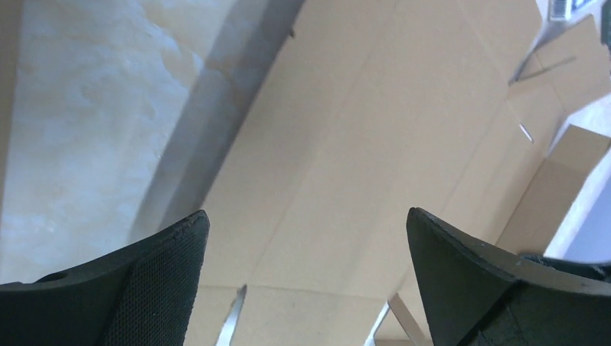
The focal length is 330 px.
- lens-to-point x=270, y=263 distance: 252 mm
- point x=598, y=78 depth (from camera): 434 mm
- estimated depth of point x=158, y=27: 172 mm
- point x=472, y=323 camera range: 89 mm
